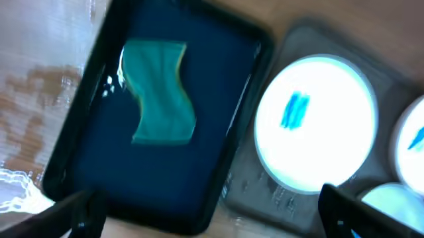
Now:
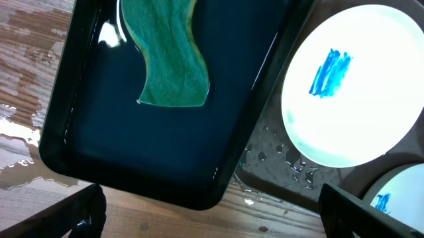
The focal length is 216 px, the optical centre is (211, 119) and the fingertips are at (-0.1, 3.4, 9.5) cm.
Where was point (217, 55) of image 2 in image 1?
[201, 97]
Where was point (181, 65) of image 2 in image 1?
[171, 105]
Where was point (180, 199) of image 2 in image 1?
[170, 225]
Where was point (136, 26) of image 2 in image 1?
[135, 76]
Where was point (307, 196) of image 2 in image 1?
[290, 220]
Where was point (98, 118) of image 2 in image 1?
[96, 154]
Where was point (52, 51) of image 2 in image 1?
[61, 97]
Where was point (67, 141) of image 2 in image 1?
[66, 175]
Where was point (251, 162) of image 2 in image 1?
[236, 190]
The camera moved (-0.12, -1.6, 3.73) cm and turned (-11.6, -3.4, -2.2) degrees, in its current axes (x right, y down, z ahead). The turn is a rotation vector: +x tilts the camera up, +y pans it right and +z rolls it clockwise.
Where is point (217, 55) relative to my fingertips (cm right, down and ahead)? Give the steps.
Same point in image 1: (201, 97)
Lens distortion: small
Corrected for the turn = (201, 97) rotated by (11.6, 3.4, 2.2) degrees = (215, 51)
Parallax in y = 51 - 55 = -4 px, too small to triangulate
Depth ≈ 22.9 cm
Right of the camera = (x - centre x) × depth / focal length = (217 - 211) × 22.9 / 216 = 0.6 cm
Down from the camera = (y - centre y) × depth / focal length = (55 - 119) × 22.9 / 216 = -6.8 cm
Offset = (right, down, depth) - fingertips = (0.6, -6.8, 22.9) - (-0.1, 3.4, 9.5) = (0.7, -10.2, 13.4) cm
Between the fingers? no
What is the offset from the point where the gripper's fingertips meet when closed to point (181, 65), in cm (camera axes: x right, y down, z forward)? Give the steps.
Same point in image 1: (171, 105)
Lens distortion: small
Corrected for the turn = (171, 105) rotated by (11.6, 3.4, 2.2) degrees = (184, 59)
Parallax in y = 59 - 65 = -6 px, too small to triangulate
Depth ≈ 20.1 cm
Right of the camera = (x - centre x) × depth / focal length = (181 - 211) × 20.1 / 216 = -2.8 cm
Down from the camera = (y - centre y) × depth / focal length = (65 - 119) × 20.1 / 216 = -5.0 cm
Offset = (right, down, depth) - fingertips = (-2.8, -5.0, 20.1) - (-0.1, 3.4, 9.5) = (-2.7, -8.4, 10.6) cm
Between the fingers? no
